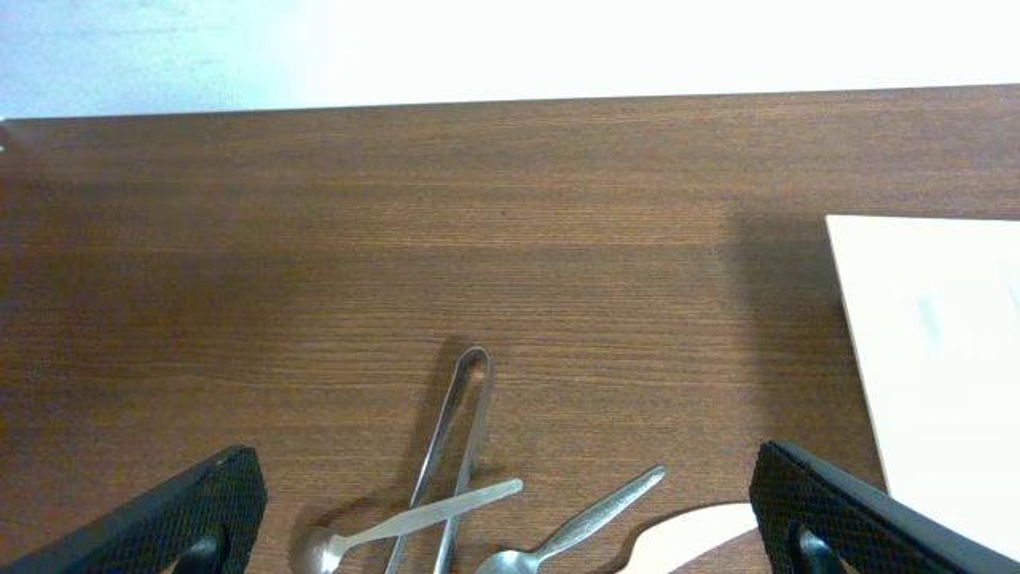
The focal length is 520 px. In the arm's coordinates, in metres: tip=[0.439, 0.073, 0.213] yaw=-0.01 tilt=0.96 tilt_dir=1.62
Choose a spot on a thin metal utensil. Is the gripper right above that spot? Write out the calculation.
Thin metal utensil: pixel (475, 353)
Spot straight below the gripper: (539, 537)
Gap right in the image ≈ -0.040 m
Gap up in the image ≈ 0.110 m
Image right, in the arm's axes = (cos(yaw), sin(yaw)) = (cos(-0.01), sin(-0.01)) = (1.000, -0.010)
Image up, in the arm's axes = (-sin(yaw), cos(yaw)) = (0.010, 1.000)
Move = gap right × image right + gap up × image up = -0.040 × (1.000, -0.010) + 0.110 × (0.010, 1.000) = (-0.039, 0.110) m
Target = tip + move = (0.439, 0.073) + (-0.039, 0.110) = (0.400, 0.183) m
Distance to move = √((-0.039)² + 0.110²) = 0.117 m
Lined up (within 0.02 m)? 0.117 ≥ 0.02, so no
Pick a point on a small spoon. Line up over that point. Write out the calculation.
Small spoon: pixel (611, 503)
Spot straight below the gripper: (539, 537)
Gap right in the image ≈ 0.041 m
Gap up in the image ≈ 0.018 m
Image right, in the arm's axes = (cos(yaw), sin(yaw)) = (cos(-0.01), sin(-0.01)) = (1.000, -0.010)
Image up, in the arm's axes = (-sin(yaw), cos(yaw)) = (0.010, 1.000)
Move = gap right × image right + gap up × image up = 0.041 × (1.000, -0.010) + 0.018 × (0.010, 1.000) = (0.041, 0.018) m
Target = tip + move = (0.439, 0.073) + (0.041, 0.018) = (0.480, 0.091) m
Distance to move = √(0.041² + 0.018²) = 0.045 m
Lined up before the move (within 0.02 m)? 0.045 ≥ 0.02, so no
